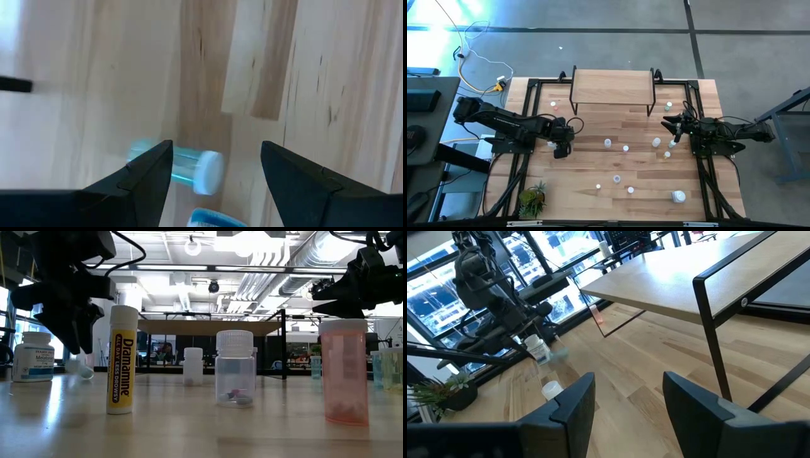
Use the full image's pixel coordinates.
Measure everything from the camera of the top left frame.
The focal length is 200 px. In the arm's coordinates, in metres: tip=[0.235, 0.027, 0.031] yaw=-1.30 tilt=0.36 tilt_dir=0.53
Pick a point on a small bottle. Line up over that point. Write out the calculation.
Small bottle: at (179, 168)
Spot straight below the gripper: (222, 139)
Gap right in the picture ≈ -0.028 m
Gap up in the picture ≈ -0.017 m
Picture right, in the arm's axes = (cos(yaw), sin(yaw)) = (cos(-1.30), sin(-1.30)) = (0.267, -0.964)
Picture up, in the arm's axes = (-sin(yaw), cos(yaw)) = (0.964, 0.267)
Move = gap right × picture right + gap up × picture up = -0.028 × (0.267, -0.964) + (-0.017) × (0.964, 0.267) = (-0.024, 0.022) m
Goal = tip + move = (0.235, 0.027) + (-0.024, 0.022) = (0.211, 0.049) m
Distance to move = √((-0.024)² + 0.022²) = 0.033 m
Lined up already (within 0.02 m)? 0.033 ≥ 0.02, so no
